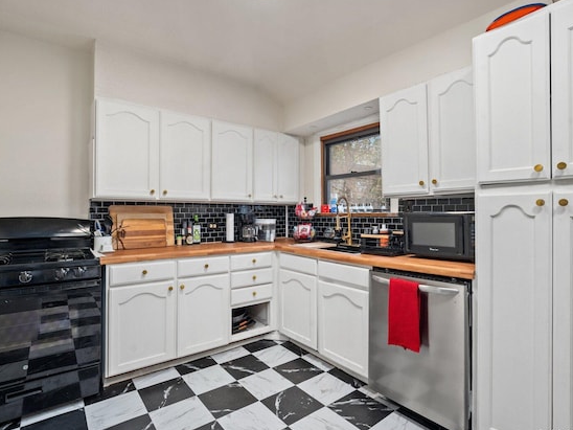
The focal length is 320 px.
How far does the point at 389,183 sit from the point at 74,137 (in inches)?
98.4

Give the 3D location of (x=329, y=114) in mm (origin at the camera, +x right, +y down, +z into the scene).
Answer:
(402, -923, 2939)

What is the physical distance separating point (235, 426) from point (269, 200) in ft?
6.61

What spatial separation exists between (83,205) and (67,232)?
14.1 inches

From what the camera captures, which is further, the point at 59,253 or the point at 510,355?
the point at 59,253

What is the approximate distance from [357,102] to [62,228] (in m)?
2.45

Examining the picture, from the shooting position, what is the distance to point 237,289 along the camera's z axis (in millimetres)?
2671

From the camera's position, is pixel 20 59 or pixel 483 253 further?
pixel 20 59

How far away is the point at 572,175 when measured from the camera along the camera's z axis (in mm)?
1256

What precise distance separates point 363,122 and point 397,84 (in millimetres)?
623

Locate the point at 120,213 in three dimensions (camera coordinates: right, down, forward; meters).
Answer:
(-1.36, -0.01, 2.69)

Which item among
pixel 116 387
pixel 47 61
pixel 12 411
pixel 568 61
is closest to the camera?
pixel 568 61

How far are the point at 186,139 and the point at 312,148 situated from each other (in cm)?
140

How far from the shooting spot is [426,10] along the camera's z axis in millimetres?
2009

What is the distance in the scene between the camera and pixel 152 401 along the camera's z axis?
197 centimetres

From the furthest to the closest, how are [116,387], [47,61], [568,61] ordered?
1. [47,61]
2. [116,387]
3. [568,61]

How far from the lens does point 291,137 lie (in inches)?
138

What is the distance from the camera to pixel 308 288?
2.51 meters

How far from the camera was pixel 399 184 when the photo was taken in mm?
2216

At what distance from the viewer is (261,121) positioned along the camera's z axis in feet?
11.1

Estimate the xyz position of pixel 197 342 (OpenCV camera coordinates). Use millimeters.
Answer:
(-672, 963, 2463)

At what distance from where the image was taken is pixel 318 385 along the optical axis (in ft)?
7.00

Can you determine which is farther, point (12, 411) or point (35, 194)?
point (35, 194)
